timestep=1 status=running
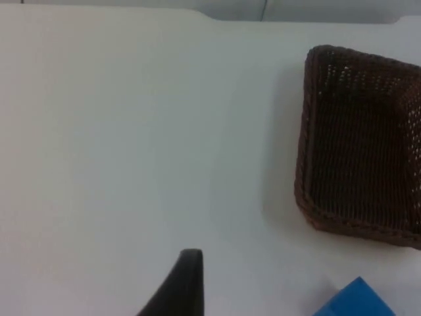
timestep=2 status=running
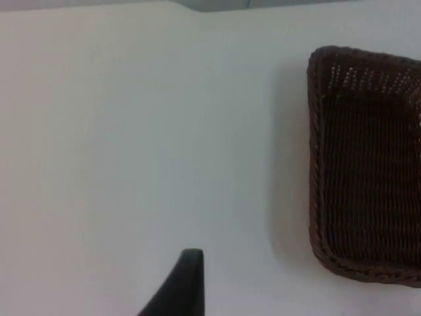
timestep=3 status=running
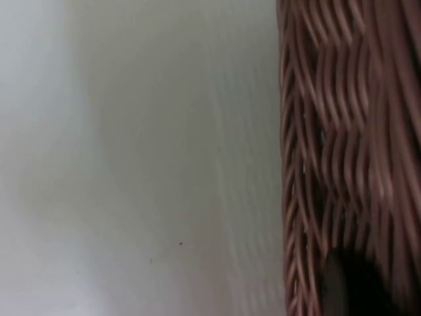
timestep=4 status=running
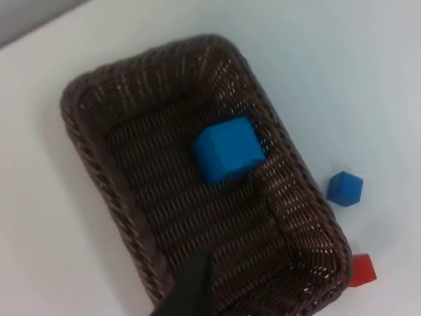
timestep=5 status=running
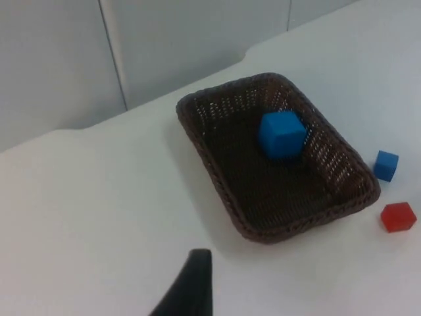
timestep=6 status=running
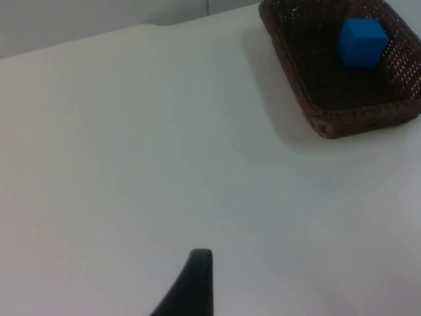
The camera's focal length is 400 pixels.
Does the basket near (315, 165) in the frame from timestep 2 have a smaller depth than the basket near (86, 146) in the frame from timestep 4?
nope
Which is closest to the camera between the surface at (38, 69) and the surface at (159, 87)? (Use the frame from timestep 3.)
the surface at (38, 69)
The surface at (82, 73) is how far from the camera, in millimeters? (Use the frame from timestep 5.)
roughly 645 millimeters
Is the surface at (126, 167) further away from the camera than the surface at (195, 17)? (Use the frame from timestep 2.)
nope
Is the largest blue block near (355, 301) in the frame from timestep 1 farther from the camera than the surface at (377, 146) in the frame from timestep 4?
nope
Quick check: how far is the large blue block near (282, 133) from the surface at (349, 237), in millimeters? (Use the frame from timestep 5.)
roughly 166 millimeters
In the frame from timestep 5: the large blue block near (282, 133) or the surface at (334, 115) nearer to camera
the large blue block near (282, 133)
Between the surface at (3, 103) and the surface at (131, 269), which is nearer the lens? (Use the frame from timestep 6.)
the surface at (131, 269)
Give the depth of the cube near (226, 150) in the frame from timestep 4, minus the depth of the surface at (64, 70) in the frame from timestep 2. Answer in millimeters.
-125 millimeters
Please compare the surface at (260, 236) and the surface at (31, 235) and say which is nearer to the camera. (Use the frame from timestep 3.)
the surface at (31, 235)
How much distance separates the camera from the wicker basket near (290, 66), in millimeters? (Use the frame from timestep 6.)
roughly 532 millimeters
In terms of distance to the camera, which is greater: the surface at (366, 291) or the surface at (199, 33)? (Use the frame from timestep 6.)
the surface at (199, 33)
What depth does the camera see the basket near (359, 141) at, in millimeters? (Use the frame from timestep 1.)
roughly 554 millimeters
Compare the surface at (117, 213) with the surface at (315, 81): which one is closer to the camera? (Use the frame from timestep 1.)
the surface at (117, 213)
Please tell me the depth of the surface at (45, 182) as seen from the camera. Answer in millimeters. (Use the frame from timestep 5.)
roughly 605 millimeters
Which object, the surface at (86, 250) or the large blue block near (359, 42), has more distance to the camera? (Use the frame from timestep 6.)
the large blue block near (359, 42)
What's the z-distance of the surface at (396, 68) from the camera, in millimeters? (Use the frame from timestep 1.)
roughly 571 millimeters
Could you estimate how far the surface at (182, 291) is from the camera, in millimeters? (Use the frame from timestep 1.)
roughly 120 millimeters
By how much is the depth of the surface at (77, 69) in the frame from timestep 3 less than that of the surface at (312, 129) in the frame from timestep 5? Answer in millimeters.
445 millimeters
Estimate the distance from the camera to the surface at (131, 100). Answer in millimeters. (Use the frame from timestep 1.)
roughly 550 millimeters
